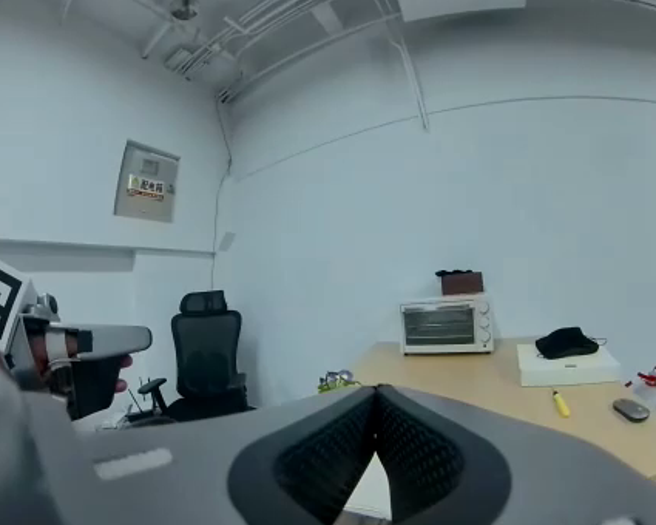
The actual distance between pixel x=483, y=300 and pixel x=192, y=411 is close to 5.6 ft.
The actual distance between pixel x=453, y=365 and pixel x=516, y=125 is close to 4.4 ft.
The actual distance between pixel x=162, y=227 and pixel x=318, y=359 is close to 4.9 ft.
